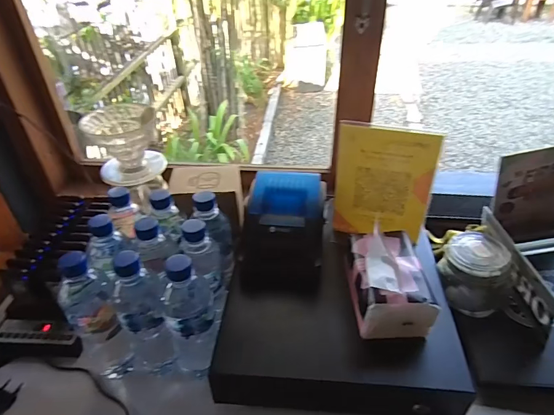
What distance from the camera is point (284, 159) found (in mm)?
2948

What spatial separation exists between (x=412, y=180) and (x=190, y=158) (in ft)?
6.60

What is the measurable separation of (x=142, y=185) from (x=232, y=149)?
216.0 cm

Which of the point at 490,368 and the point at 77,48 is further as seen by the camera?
the point at 77,48

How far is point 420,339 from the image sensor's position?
533 mm

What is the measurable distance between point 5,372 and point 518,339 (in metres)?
0.77

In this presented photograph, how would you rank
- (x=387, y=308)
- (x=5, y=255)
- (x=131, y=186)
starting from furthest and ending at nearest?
(x=5, y=255), (x=131, y=186), (x=387, y=308)

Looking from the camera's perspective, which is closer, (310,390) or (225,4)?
(310,390)

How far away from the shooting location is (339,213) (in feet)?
2.21

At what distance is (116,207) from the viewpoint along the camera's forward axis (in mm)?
594

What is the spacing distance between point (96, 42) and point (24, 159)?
1710mm

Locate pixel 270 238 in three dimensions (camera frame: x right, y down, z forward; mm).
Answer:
(-9, 47, 591)

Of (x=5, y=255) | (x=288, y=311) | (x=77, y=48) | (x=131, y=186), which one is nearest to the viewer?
(x=288, y=311)

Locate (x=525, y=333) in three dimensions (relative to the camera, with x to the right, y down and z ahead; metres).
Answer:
(0.374, 0.189, 0.583)

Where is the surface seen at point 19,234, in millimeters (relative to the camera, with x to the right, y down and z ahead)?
(-503, 52, 767)

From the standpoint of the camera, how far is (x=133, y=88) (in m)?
2.67

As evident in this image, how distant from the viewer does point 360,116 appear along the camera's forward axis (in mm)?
749

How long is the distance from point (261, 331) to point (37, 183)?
2.029 ft

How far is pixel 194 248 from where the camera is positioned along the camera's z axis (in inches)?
21.07

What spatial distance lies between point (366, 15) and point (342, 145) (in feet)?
0.80

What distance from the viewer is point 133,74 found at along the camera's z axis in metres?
2.66

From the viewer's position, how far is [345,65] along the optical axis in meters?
0.71

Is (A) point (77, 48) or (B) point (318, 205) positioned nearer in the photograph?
(B) point (318, 205)
